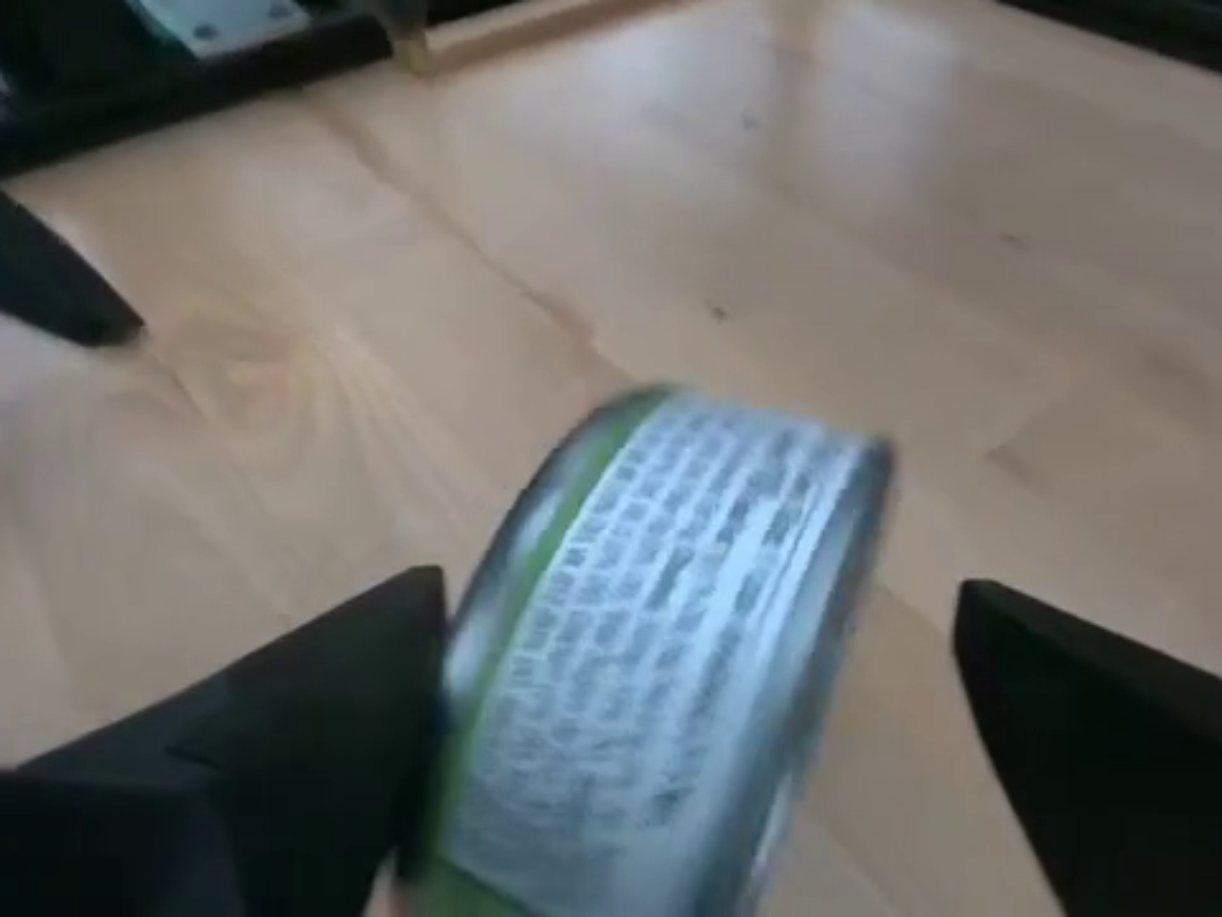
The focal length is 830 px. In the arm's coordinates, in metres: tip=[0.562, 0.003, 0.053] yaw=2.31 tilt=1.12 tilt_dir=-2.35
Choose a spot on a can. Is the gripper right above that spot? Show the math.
Can: at (655, 620)
Where the gripper would land: (715, 602)
Error right in the picture ≈ -0.005 m
Error up in the picture ≈ -0.019 m
Picture right, in the arm's axes = (cos(yaw), sin(yaw)) = (cos(2.31), sin(2.31)) = (-0.674, 0.739)
Picture up, in the arm's axes = (-sin(yaw), cos(yaw)) = (-0.739, -0.674)
Move = error right · picture right + error up · picture up = -0.005 · (-0.674, 0.739) + (-0.019) · (-0.739, -0.674) = (0.017, 0.009) m
Goal = tip + move = (0.562, 0.003) + (0.017, 0.009) = (0.579, 0.012) m
Length of the move = √(0.017² + 0.009²) = 0.019 m
Lined up (within 0.02 m)? 0.019 < 0.02, so yes
